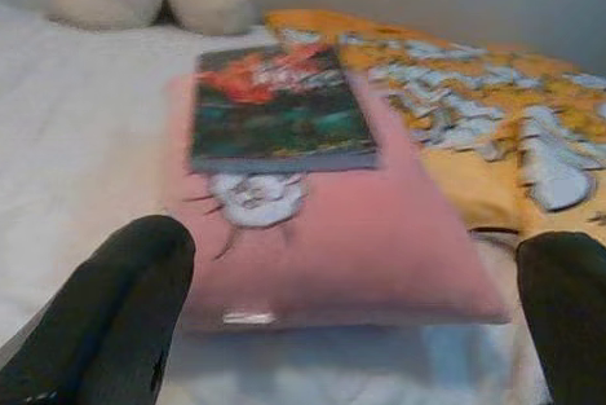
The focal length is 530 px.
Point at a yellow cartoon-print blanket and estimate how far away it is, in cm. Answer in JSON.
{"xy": [534, 142], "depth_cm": 58.4}
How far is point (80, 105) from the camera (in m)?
0.750
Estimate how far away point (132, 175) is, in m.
0.587
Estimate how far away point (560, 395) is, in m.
0.088
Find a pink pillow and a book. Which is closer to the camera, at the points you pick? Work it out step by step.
Pink pillow: at (353, 246), depth ≈ 35.1 cm
Book: at (275, 110), depth ≈ 43.8 cm
Compare the depths: 35.1 < 43.8
Closer to the camera: pink pillow
